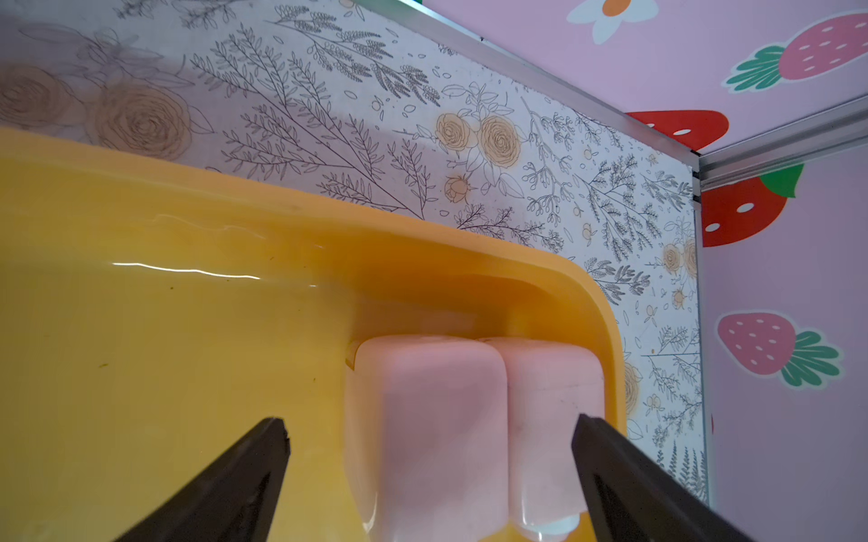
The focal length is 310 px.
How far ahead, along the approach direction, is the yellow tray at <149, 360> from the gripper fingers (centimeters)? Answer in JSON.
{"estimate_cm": 4.2}
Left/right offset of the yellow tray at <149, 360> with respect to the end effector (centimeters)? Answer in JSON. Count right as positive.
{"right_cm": -12.8}
